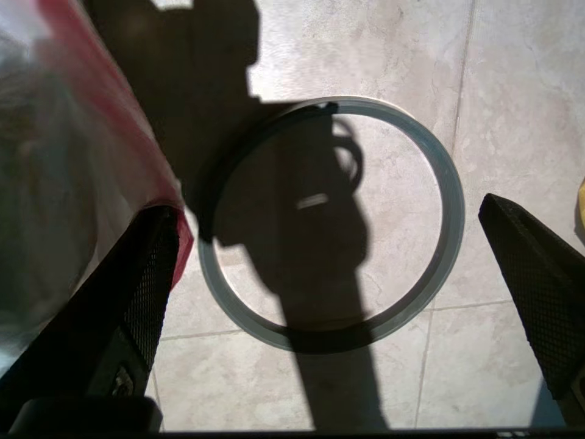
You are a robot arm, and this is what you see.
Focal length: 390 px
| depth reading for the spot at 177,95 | 13 in |
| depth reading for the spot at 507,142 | 15 in |
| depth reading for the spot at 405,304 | 17 in |
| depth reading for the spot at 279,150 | 14 in |
